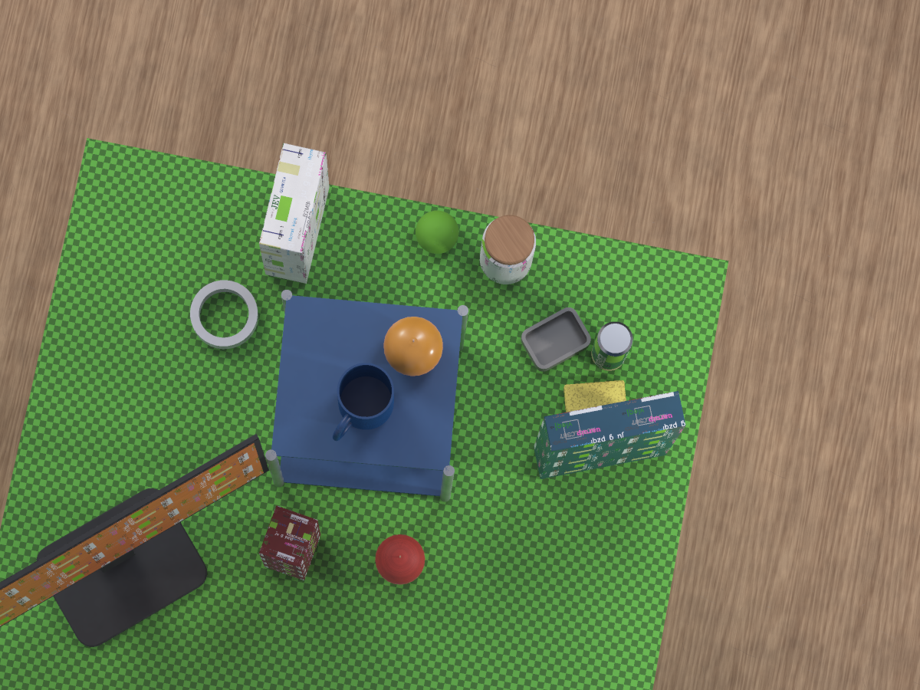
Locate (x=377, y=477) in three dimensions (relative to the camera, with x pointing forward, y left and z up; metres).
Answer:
(4.284, 0.125, -0.201)

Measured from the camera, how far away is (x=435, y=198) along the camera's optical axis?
5.134 metres

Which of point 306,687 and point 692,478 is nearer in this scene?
point 306,687

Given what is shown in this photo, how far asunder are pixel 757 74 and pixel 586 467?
120.6cm

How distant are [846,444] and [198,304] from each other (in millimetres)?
1356

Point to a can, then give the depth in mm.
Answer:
(612, 346), 4199 mm

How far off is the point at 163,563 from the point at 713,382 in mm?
1258

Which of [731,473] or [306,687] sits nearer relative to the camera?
[306,687]

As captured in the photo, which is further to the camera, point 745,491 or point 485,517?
point 745,491

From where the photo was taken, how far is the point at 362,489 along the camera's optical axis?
4286mm

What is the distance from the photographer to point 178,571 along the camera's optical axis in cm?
424.7

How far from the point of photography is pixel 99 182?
14.311ft

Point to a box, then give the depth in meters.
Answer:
[608,435], 4.006 meters

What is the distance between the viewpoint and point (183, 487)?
3.855 meters

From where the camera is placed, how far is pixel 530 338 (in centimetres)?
433.1

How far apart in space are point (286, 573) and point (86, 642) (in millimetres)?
316

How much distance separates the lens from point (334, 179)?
5.135m

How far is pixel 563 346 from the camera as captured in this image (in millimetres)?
4331

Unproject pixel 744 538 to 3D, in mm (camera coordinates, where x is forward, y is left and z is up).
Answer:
(5036, -507, -345)
